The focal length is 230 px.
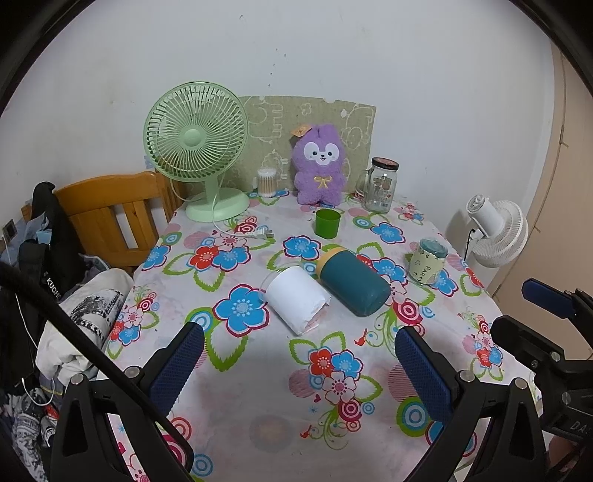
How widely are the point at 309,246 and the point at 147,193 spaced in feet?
1.742

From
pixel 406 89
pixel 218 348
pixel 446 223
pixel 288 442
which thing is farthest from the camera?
pixel 446 223

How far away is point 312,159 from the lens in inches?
21.35

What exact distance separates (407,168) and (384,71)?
1.092 ft

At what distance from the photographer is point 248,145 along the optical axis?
0.576m

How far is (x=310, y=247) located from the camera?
0.453 m

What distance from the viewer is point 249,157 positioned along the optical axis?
1.962 ft

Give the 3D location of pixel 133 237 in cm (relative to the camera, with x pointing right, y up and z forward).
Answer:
(-60.9, 7.6, 68.0)

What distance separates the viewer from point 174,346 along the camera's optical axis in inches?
3.22

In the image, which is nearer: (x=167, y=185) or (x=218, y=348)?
(x=218, y=348)

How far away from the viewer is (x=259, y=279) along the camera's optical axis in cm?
37.9

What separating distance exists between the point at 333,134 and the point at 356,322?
48.8cm

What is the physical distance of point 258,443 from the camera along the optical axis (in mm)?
182

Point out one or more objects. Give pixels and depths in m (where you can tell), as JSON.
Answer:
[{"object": "small green cup", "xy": [327, 222], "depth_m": 0.454}, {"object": "pale yellow printed cup", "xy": [427, 264], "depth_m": 0.354}, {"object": "white roll", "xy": [296, 299], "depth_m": 0.274}, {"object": "purple plush", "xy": [320, 165], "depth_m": 0.543}, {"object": "white fan", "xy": [494, 231]}, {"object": "teal bottle", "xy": [350, 281], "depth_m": 0.319}]

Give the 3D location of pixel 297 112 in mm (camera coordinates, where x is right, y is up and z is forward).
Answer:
(-5, 399, 530)

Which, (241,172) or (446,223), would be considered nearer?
(241,172)

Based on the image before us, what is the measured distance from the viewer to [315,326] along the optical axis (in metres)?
0.311

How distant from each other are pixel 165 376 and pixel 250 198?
0.599 m
